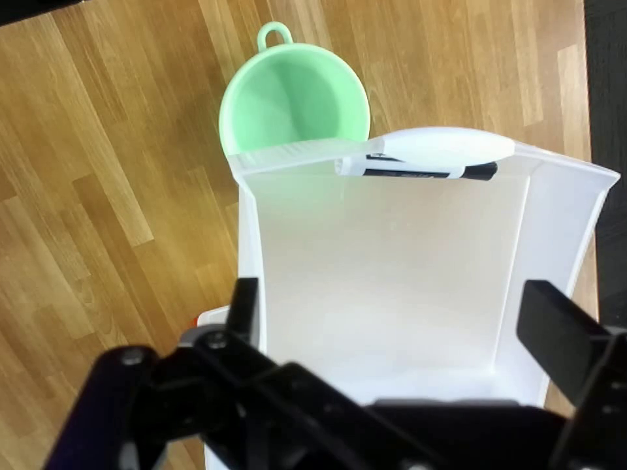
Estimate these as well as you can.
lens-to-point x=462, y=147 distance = 28.1 cm.
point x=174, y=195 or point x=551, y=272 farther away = Point x=174, y=195.
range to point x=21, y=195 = 49.2 cm.
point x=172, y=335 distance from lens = 58.9 cm.
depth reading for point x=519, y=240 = 39.8 cm.
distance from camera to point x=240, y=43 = 49.8 cm.
